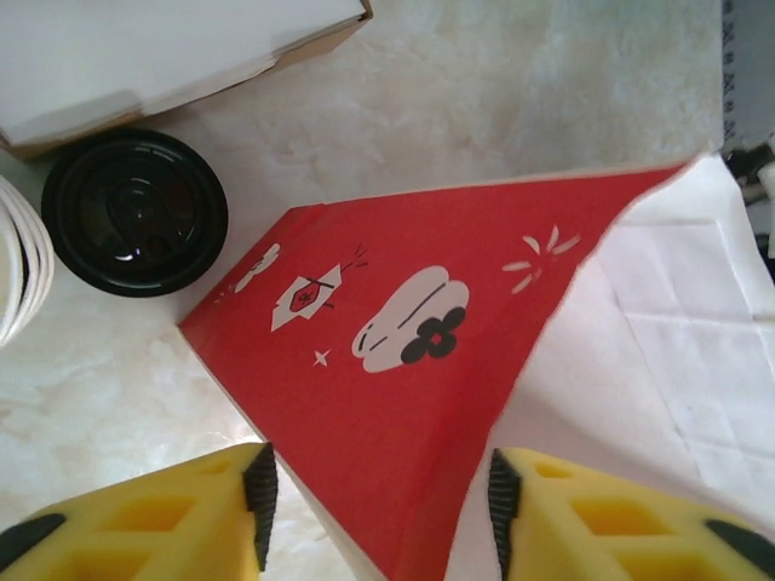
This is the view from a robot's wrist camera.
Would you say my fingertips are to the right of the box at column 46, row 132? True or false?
True

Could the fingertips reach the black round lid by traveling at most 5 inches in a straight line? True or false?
False

